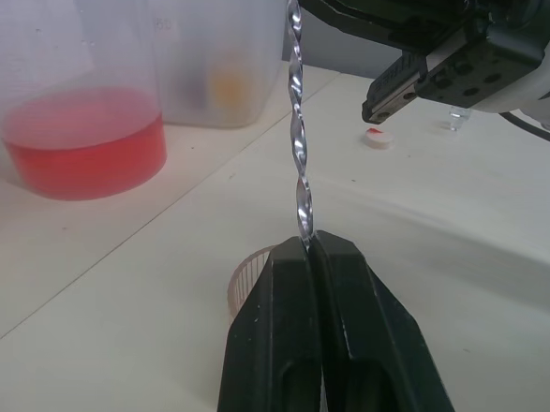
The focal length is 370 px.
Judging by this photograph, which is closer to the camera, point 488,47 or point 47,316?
point 488,47

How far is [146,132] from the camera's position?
0.396 metres

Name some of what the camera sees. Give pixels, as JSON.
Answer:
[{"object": "twisted shaft", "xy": [300, 157]}]

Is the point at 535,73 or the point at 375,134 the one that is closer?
the point at 535,73

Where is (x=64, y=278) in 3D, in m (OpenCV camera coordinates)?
(-0.179, 0.062, 0.312)

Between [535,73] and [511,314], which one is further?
[511,314]

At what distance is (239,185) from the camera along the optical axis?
42.2cm

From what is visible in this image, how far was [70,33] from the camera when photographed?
30.9 centimetres

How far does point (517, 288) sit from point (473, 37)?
0.861ft

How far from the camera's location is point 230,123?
1.680 feet

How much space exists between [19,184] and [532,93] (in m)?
0.486

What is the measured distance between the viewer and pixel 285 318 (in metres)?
0.061

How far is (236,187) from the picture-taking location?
419 mm

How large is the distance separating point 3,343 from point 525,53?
1.135 ft

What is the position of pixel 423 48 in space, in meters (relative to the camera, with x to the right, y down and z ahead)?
(0.058, -0.062, 0.145)

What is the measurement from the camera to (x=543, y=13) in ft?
0.408

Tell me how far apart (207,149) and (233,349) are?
443mm

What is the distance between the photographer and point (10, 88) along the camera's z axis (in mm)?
321
